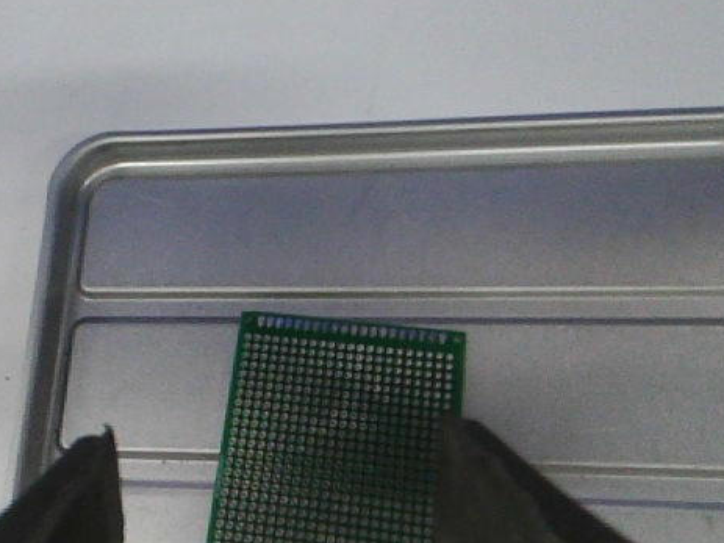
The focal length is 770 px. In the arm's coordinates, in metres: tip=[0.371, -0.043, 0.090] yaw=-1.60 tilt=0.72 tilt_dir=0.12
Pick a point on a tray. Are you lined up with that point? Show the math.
Tray: pixel (591, 246)
Where the gripper would land if lowered straight down: (326, 514)
Error right in the image ≈ 0.074 m
Error up in the image ≈ 0.066 m
Image right, in the arm's axes = (cos(yaw), sin(yaw)) = (cos(-1.60), sin(-1.60)) = (-0.029, -1.000)
Image up, in the arm's axes = (-sin(yaw), cos(yaw)) = (1.000, -0.029)
Move = error right * image right + error up * image up = 0.074 * (-0.029, -1.000) + 0.066 * (1.000, -0.029) = (0.064, -0.076) m
New position = tip + move = (0.371, -0.043) + (0.064, -0.076) = (0.435, -0.119) m
Length of the move = sqrt(0.064^2 + (-0.076)^2) = 0.099 m
Lined up (within 0.02 m)? 0.099 >= 0.02, so no
